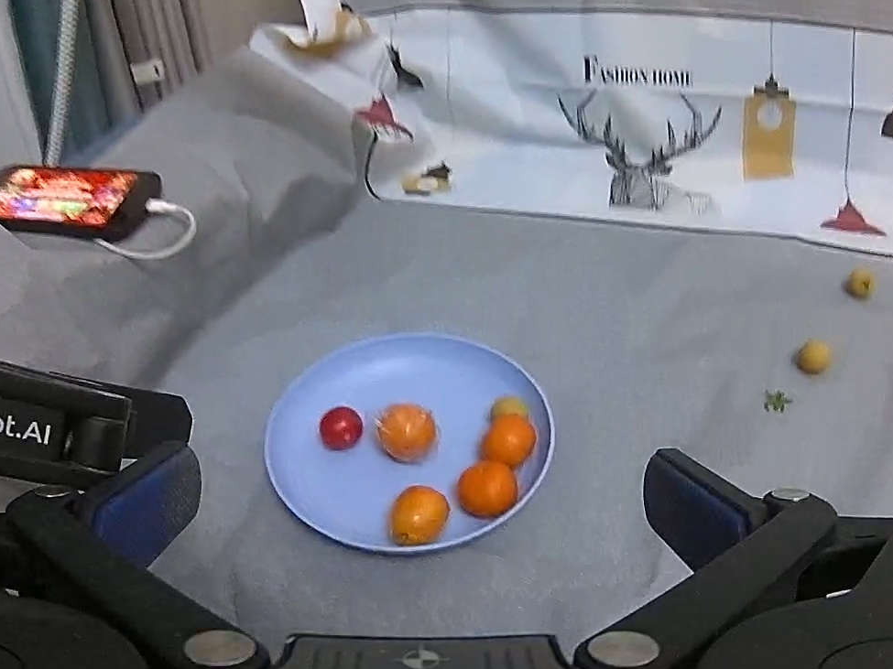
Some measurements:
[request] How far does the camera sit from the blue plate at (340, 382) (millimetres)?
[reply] ~523 millimetres.
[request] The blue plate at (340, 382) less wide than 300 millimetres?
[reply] Yes.
